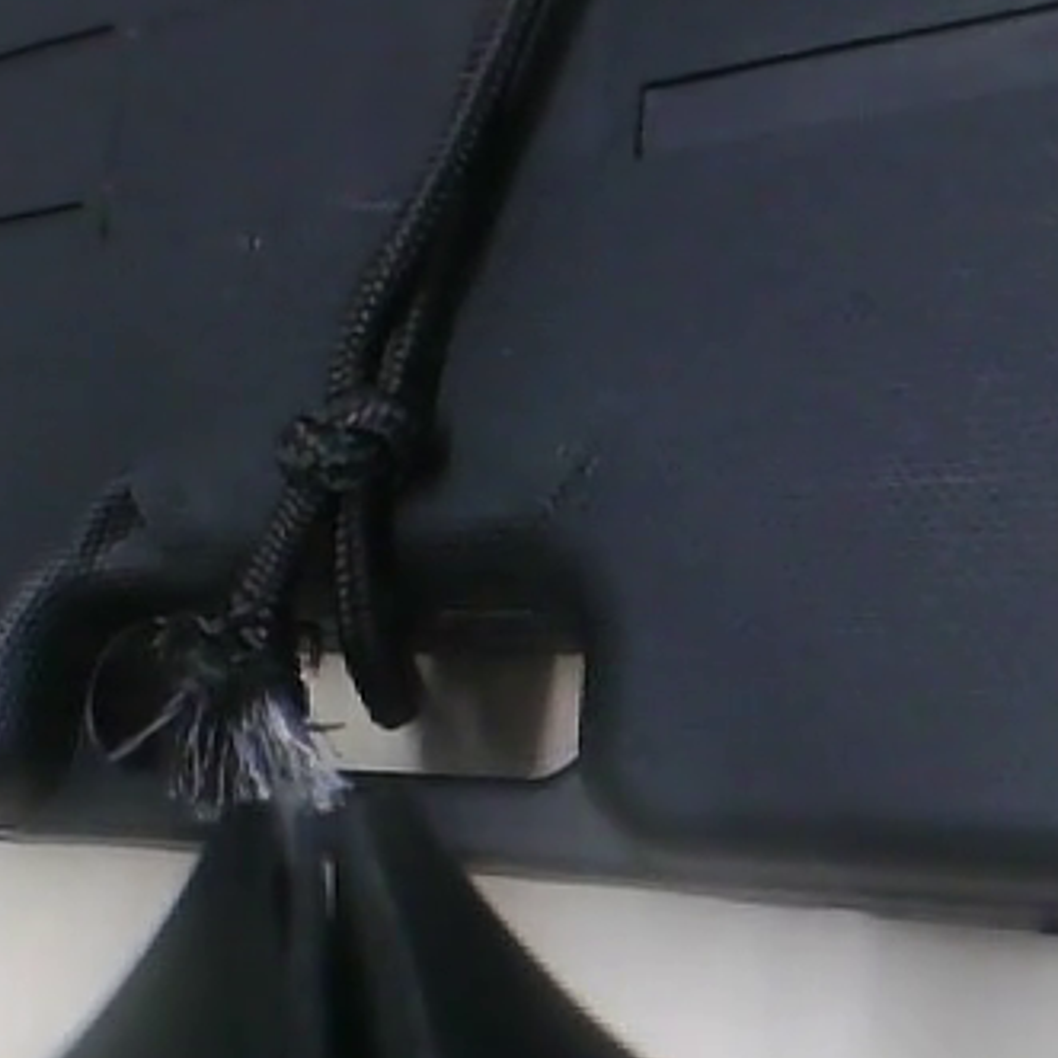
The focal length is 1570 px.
width of the knot at (353, 445) (mm): 13
the knot at (353, 445) actual length (mm): 20
